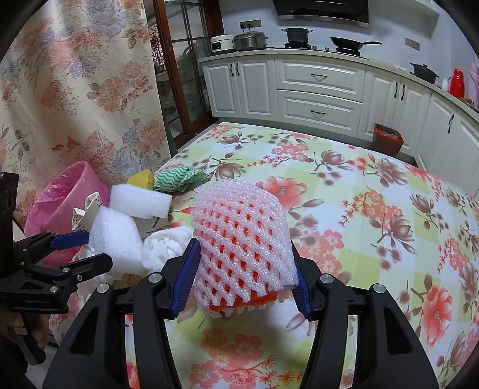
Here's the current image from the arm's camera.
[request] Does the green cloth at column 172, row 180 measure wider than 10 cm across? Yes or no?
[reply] no
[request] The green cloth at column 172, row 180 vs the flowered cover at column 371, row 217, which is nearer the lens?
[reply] the flowered cover
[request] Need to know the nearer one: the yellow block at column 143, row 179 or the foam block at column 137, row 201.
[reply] the foam block
